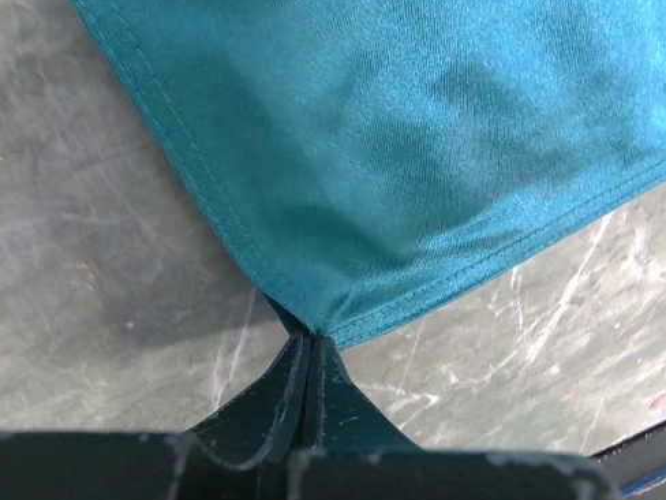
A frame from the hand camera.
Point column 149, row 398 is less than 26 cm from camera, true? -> Yes.
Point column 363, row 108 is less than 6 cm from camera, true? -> No.
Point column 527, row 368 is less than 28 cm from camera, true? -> Yes.
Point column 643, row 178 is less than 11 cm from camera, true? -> No.
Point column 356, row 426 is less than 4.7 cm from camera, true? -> No.
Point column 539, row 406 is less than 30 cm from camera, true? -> Yes.
